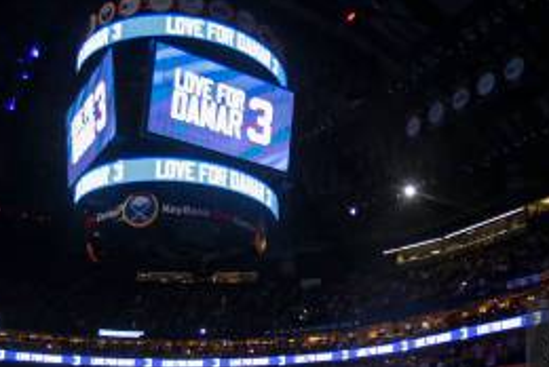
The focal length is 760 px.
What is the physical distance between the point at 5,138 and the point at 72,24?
8.21 m

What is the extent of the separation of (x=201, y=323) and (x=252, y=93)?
1410 inches

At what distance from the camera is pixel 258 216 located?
2099 centimetres

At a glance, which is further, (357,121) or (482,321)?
(482,321)

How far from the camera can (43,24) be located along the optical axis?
25.2 meters

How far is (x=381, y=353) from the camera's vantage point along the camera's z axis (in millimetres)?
41246

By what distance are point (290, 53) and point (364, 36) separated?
3.13 m

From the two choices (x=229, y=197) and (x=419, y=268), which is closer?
(x=229, y=197)

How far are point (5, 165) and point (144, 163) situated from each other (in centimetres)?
1550

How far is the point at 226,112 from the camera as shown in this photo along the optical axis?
19.8 m

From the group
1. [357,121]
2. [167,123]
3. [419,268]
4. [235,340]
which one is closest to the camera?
[167,123]

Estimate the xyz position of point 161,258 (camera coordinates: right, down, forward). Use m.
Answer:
(-3.26, 2.24, 23.33)

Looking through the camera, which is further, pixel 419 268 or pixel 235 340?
pixel 235 340

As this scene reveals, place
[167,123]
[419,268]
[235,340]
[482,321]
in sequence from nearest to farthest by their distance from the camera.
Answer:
[167,123]
[482,321]
[419,268]
[235,340]

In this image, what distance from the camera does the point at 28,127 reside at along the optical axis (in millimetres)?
31760

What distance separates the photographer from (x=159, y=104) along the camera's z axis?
1865cm

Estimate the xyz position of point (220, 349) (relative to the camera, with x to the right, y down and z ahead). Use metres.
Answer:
(-3.52, 11.22, 52.08)

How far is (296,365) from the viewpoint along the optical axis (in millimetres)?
48082

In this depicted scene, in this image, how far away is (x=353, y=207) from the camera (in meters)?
31.8

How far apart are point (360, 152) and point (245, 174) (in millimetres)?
8242

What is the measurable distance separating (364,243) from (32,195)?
55.4 ft

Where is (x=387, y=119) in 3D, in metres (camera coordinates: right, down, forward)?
(3.44, -1.97, 22.87)

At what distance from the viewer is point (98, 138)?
782 inches
